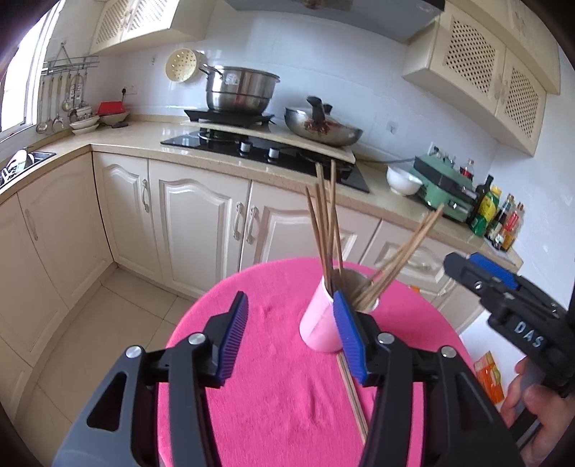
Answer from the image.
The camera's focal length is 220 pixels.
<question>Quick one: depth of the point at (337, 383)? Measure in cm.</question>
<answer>25.7 centimeters.</answer>
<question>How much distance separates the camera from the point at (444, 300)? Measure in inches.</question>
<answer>30.6 inches.</answer>
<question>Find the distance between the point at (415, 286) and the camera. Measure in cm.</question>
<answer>75.6 centimeters.</answer>
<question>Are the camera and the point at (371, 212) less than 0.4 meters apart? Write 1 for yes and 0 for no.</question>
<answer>0</answer>
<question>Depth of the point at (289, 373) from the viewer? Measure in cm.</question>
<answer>26.0 centimeters.</answer>
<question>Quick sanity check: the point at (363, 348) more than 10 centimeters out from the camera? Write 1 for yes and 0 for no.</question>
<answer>0</answer>
